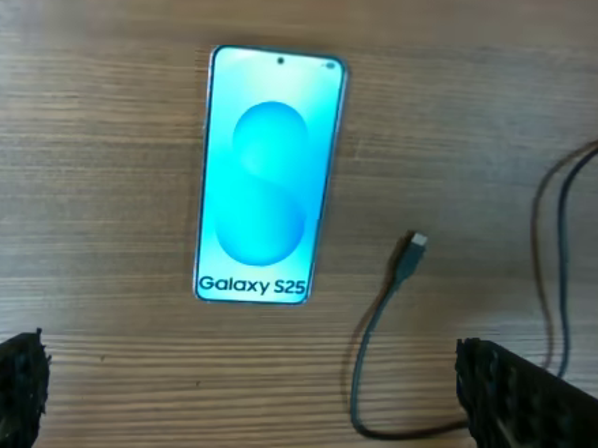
Side to side, the width of the phone at (277, 89) is about 67 mm.
Measured along its longest side, the phone at (277, 89) is about 143 mm.
Along the camera's viewing axis, the phone at (277, 89) is 228 mm out.
